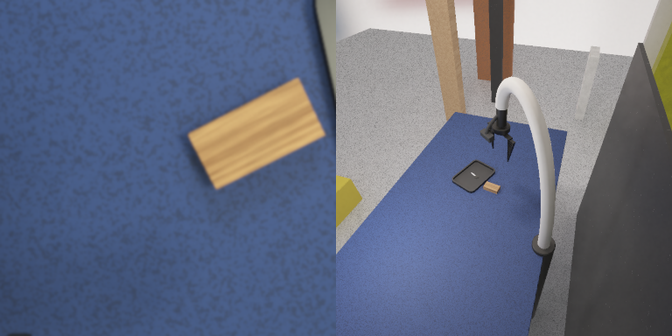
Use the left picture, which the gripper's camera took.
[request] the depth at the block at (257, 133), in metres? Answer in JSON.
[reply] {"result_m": 0.296}
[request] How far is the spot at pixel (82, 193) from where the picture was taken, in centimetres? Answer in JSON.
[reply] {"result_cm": 33.3}
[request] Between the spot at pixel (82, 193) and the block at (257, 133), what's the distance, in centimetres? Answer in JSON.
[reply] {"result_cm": 11.8}
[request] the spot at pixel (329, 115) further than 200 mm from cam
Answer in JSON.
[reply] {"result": true}
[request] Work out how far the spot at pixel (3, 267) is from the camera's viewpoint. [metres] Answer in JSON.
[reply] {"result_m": 0.346}
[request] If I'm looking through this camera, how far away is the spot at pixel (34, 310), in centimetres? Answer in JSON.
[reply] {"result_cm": 34.8}
